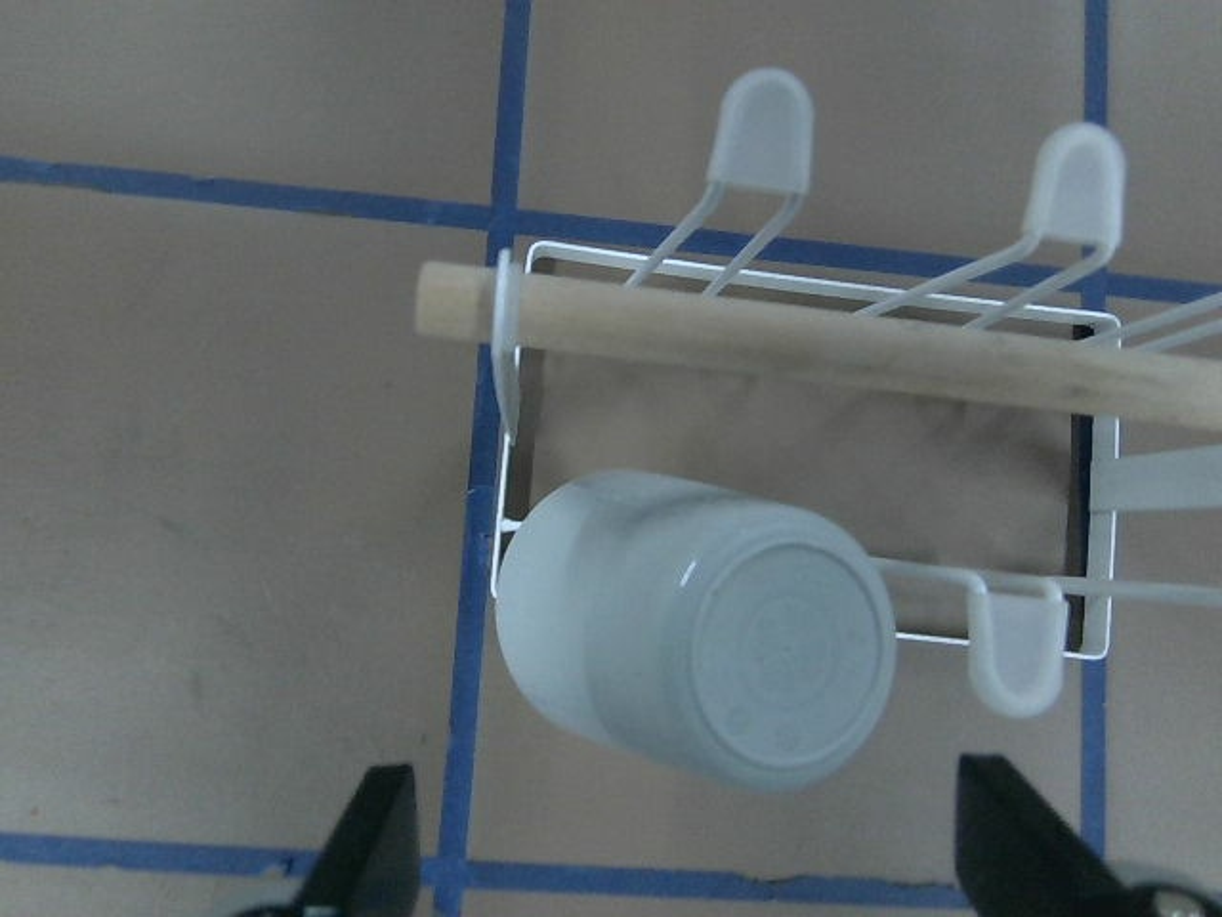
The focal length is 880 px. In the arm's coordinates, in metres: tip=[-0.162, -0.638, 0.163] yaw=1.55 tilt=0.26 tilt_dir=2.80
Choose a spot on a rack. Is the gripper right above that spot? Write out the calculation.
Rack: at (799, 285)
Where the gripper would land: (671, 770)
Gap right in the picture ≈ 0.071 m
Gap up in the picture ≈ 0.150 m
Picture right, in the arm's axes = (cos(yaw), sin(yaw)) = (cos(1.55), sin(1.55)) = (0.021, 1.000)
Picture up, in the arm's axes = (-sin(yaw), cos(yaw)) = (-1.000, 0.021)
Move = gap right × picture right + gap up × picture up = 0.071 × (0.021, 1.000) + 0.150 × (-1.000, 0.021) = (-0.149, 0.074) m
Goal = tip + move = (-0.162, -0.638) + (-0.149, 0.074) = (-0.311, -0.564) m
Length of the move = √((-0.149)² + 0.074²) = 0.166 m
Lined up (within 0.02 m)? 0.166 ≥ 0.02, so no
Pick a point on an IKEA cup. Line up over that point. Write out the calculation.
IKEA cup: at (697, 631)
Where the gripper would land: (671, 770)
Gap right in the picture ≈ 0.003 m
Gap up in the picture ≈ 0.028 m
Picture right, in the arm's axes = (cos(yaw), sin(yaw)) = (cos(1.55), sin(1.55)) = (0.021, 1.000)
Picture up, in the arm's axes = (-sin(yaw), cos(yaw)) = (-1.000, 0.021)
Move = gap right × picture right + gap up × picture up = 0.003 × (0.021, 1.000) + 0.028 × (-1.000, 0.021) = (-0.028, 0.004) m
Goal = tip + move = (-0.162, -0.638) + (-0.028, 0.004) = (-0.190, -0.634) m
Length of the move = √((-0.028)² + 0.004²) = 0.028 m
Already lined up (within 0.02 m)? 0.028 ≥ 0.02, so no
